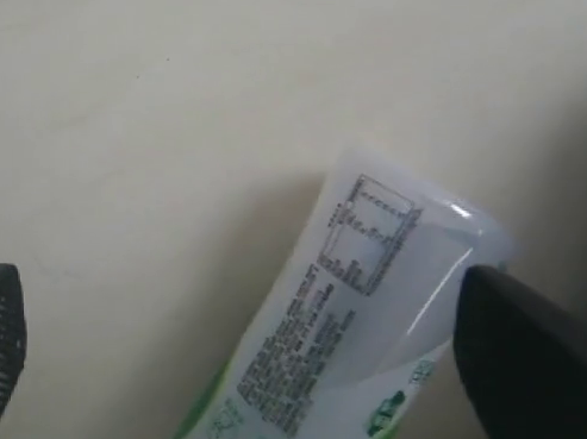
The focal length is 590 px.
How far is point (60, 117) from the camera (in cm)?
25.8
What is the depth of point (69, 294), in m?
0.256
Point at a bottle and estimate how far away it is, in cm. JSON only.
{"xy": [360, 321], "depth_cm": 18.2}
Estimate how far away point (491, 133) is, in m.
0.240
